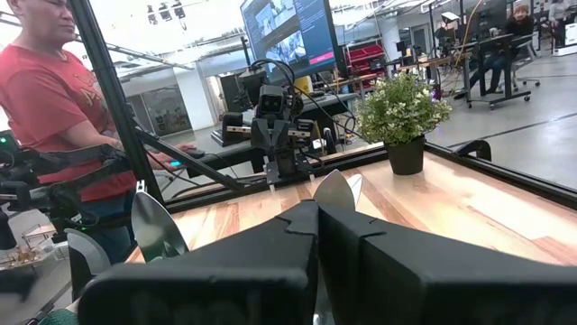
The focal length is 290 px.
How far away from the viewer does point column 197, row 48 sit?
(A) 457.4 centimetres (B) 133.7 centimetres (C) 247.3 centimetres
(A)
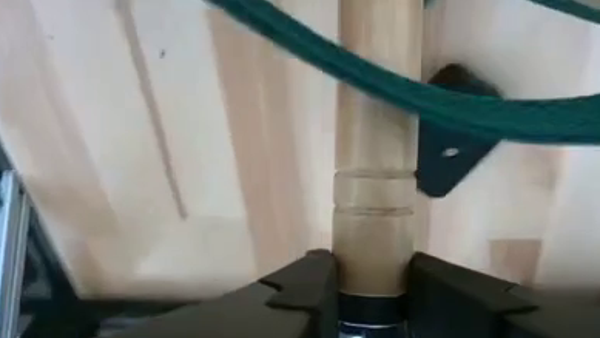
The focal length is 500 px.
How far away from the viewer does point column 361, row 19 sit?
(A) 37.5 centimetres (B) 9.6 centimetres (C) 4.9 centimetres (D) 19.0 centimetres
(B)
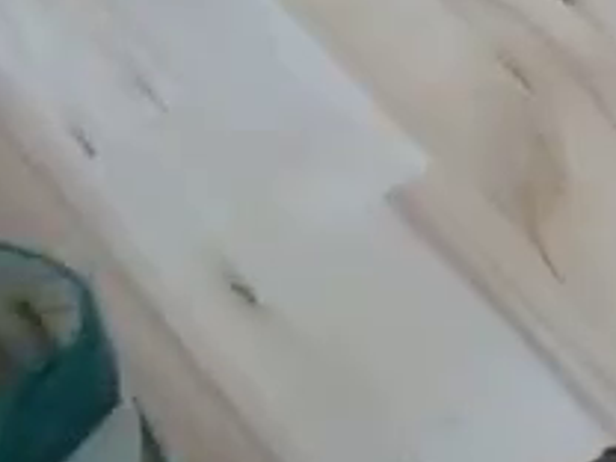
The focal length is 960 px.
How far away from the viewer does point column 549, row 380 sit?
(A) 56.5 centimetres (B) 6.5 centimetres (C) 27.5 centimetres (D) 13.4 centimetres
(C)
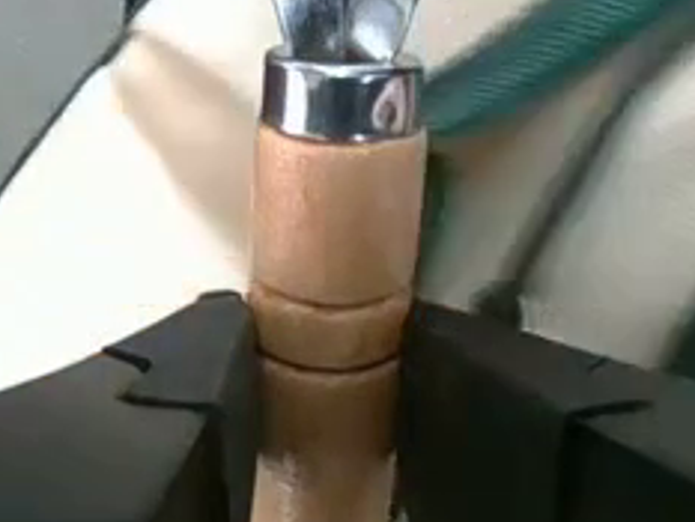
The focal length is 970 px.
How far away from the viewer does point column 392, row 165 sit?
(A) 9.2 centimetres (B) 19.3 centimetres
(A)
